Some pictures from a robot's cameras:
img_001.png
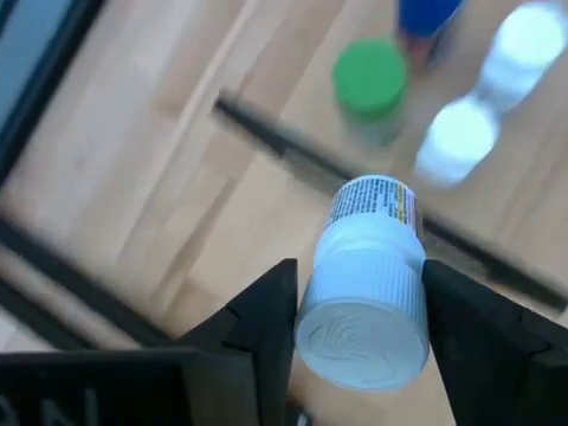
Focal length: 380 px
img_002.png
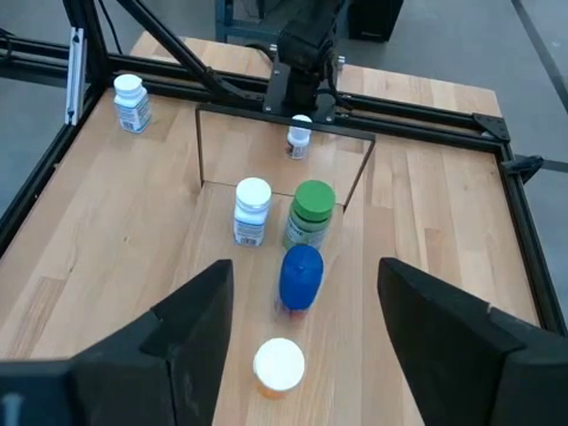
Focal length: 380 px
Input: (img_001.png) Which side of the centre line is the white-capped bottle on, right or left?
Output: right
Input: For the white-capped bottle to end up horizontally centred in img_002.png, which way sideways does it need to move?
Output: right
